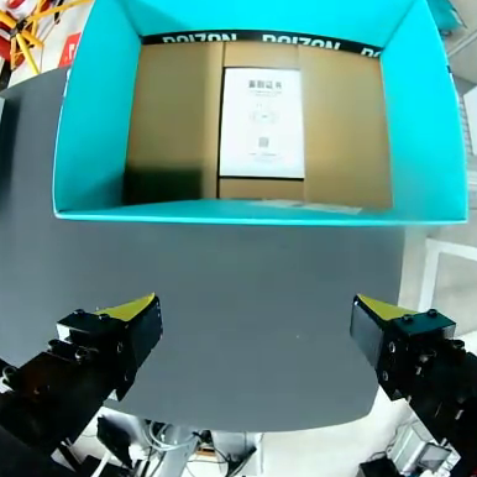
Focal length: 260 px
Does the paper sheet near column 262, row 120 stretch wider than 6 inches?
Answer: No
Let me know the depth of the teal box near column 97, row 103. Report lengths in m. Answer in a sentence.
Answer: The teal box near column 97, row 103 sits 0.245 metres from the camera.
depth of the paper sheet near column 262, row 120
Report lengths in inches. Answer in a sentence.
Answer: The paper sheet near column 262, row 120 has a depth from the camera of 13.6 inches.
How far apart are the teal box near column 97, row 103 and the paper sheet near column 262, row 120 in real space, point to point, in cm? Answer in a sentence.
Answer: Measured point to point, the teal box near column 97, row 103 and the paper sheet near column 262, row 120 are 22.0 centimetres apart.
